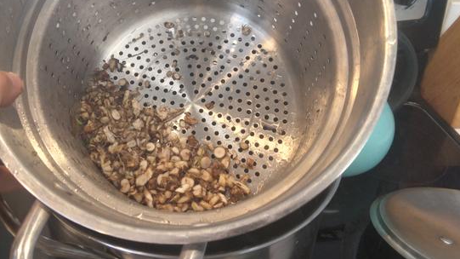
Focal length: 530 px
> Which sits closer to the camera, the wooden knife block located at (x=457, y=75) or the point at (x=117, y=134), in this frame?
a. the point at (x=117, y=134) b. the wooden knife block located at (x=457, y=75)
a
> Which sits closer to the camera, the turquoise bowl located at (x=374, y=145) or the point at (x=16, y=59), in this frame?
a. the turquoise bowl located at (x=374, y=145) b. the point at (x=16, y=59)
b
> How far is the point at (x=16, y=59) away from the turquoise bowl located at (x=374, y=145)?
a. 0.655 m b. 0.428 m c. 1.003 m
b
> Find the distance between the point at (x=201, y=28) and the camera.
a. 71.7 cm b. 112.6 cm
a
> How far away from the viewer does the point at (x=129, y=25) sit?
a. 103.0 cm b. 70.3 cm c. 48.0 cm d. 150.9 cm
b
